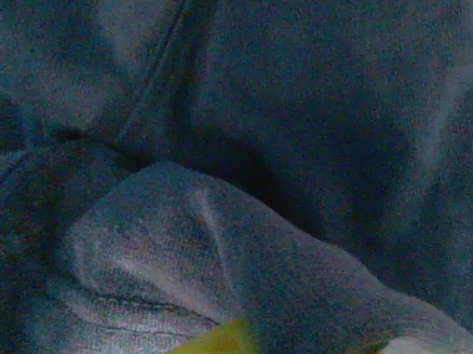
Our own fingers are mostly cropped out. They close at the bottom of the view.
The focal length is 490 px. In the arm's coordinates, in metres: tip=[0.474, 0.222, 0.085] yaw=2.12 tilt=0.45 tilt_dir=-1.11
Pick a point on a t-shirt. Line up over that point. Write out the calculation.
T-shirt: at (337, 82)
Where the gripper would land: (356, 208)
Offset right in the picture ≈ -0.007 m
Offset up in the picture ≈ 0.036 m
Picture right, in the arm's axes = (cos(yaw), sin(yaw)) = (cos(2.12), sin(2.12)) = (-0.522, 0.853)
Picture up, in the arm's axes = (-sin(yaw), cos(yaw)) = (-0.853, -0.522)
Move = offset right · picture right + offset up · picture up = -0.007 · (-0.522, 0.853) + 0.036 · (-0.853, -0.522) = (-0.027, -0.025) m
Target = tip + move = (0.474, 0.222) + (-0.027, -0.025) = (0.447, 0.197) m
Length of the move = √((-0.027)² + (-0.025)²) = 0.037 m
Lined up before the move (within 0.02 m)? 0.037 ≥ 0.02, so no
